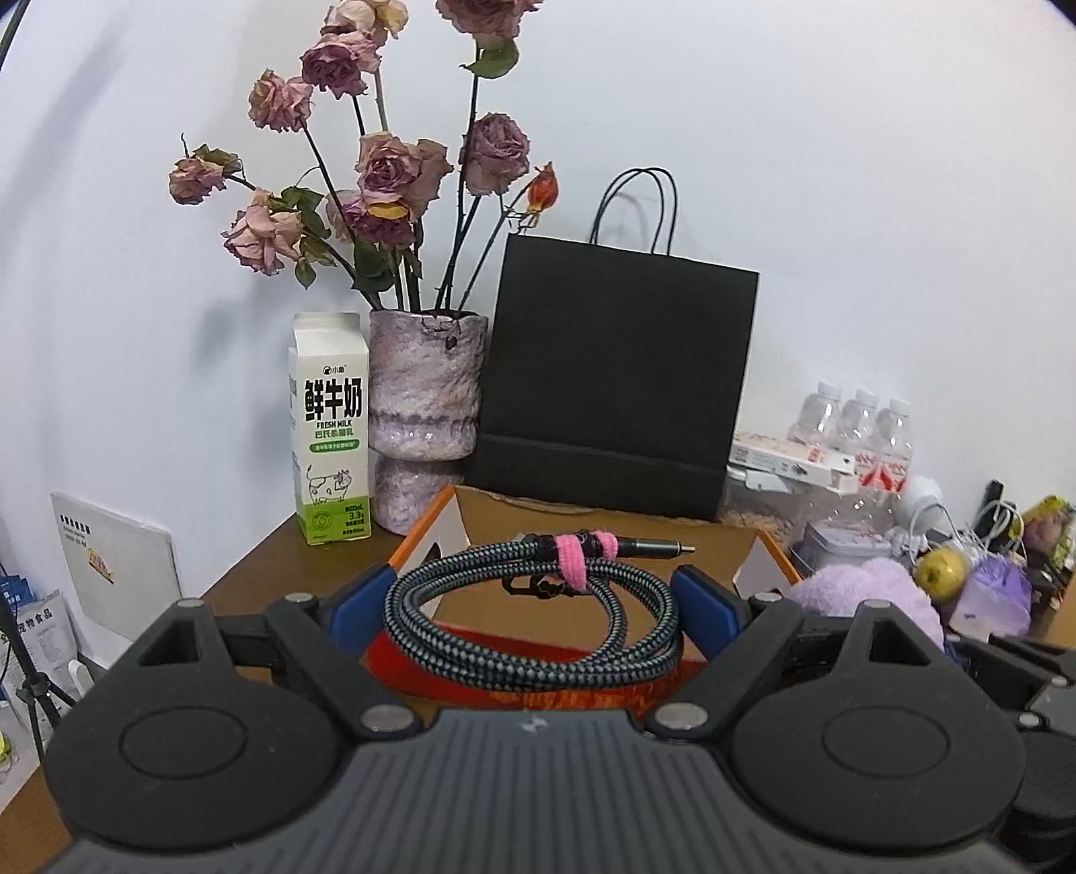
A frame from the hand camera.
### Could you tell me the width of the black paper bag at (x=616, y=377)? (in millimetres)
Approx. 251 mm

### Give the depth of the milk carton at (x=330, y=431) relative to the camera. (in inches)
Approx. 18.1 in

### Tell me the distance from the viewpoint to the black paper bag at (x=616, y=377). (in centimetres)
Approx. 47.6 cm

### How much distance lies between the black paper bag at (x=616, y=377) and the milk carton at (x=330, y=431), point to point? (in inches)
Approx. 11.1 in

